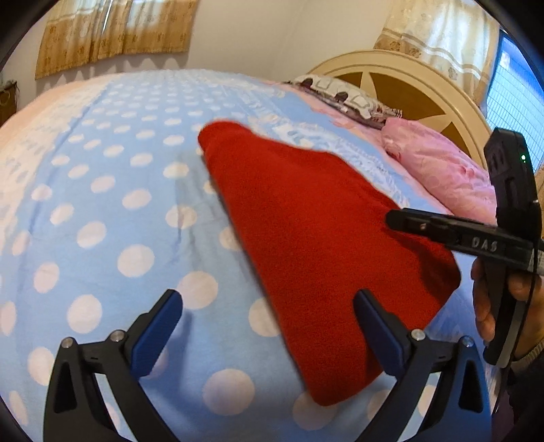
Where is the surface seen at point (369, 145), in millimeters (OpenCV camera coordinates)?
(314, -263, 537)

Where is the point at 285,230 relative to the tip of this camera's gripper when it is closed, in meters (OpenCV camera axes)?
(0.013, -0.036, 0.010)

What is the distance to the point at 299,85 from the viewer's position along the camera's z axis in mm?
1019

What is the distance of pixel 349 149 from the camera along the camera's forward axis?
0.440 meters

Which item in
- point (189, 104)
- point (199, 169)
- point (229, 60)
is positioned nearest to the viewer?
point (199, 169)

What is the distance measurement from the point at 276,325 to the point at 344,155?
0.381 metres

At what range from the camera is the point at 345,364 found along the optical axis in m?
0.089

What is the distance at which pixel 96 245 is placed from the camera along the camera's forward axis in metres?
0.131

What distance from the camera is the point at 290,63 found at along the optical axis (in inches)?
59.06

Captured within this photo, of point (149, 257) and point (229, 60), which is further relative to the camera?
point (229, 60)

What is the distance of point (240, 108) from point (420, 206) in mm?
465

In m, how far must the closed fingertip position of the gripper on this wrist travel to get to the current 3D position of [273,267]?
0.013

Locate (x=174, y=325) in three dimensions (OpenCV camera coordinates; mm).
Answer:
(-49, 50, 96)

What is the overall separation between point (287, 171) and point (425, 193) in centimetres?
52.4

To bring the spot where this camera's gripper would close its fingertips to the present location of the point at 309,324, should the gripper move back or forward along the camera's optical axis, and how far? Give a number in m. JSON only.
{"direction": "back", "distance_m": 0.022}

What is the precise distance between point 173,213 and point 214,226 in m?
0.041

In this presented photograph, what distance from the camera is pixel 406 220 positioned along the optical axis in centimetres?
14.5

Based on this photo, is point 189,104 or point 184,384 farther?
point 189,104

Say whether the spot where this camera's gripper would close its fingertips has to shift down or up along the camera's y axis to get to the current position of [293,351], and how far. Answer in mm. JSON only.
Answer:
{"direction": "down", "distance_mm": 36}

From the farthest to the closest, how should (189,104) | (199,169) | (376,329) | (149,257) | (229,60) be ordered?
(229,60) → (189,104) → (199,169) → (149,257) → (376,329)

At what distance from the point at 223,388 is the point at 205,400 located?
14 mm

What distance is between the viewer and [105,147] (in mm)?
211

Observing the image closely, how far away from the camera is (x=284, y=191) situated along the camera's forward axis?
0.159 metres

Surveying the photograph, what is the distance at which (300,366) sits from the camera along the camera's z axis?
0.104 meters

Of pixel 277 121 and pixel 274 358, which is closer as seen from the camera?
pixel 274 358

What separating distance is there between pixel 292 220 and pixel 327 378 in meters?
0.105

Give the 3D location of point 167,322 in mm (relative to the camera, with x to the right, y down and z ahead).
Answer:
(-49, 44, 87)
